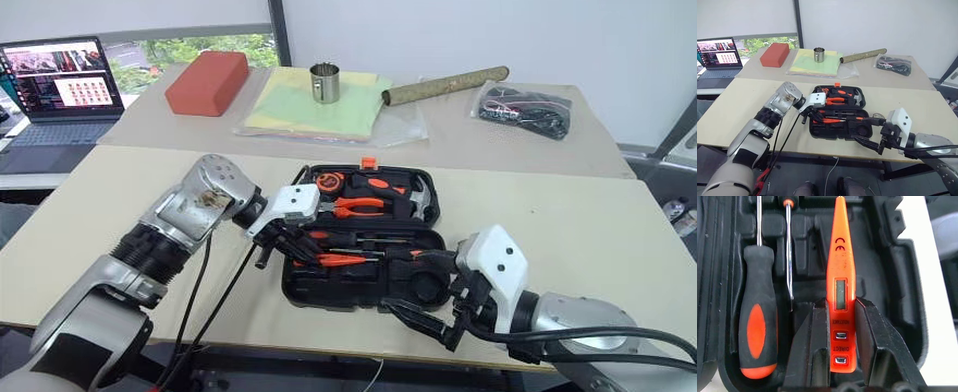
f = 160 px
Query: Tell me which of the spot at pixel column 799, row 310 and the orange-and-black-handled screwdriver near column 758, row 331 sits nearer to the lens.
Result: the orange-and-black-handled screwdriver near column 758, row 331
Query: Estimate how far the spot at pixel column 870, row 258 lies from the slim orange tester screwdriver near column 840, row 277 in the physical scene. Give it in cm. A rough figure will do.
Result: 7 centimeters
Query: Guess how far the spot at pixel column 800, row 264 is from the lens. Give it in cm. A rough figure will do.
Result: 12 centimeters
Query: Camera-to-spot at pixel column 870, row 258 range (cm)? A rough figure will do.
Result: 14 centimeters
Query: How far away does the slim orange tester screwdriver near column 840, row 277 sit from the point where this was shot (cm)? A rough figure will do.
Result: 9 centimeters
